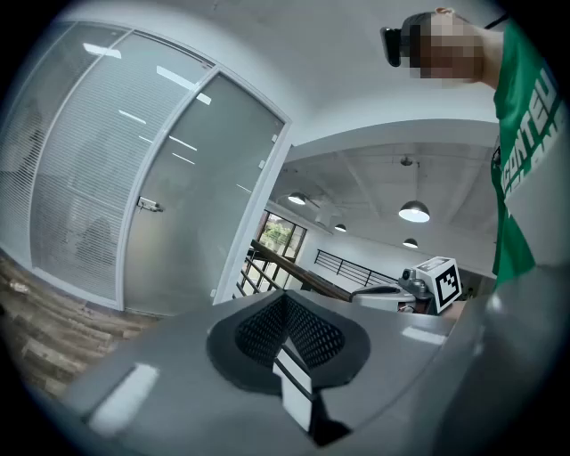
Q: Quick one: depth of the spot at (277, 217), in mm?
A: 5890 mm.
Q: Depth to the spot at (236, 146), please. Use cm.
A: 107.7 cm.
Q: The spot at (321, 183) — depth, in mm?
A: 4582 mm.
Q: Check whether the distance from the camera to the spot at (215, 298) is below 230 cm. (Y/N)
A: Y.
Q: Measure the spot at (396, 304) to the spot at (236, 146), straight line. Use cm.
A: 137.9 cm.
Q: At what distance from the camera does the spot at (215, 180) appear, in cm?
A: 103.3 cm.
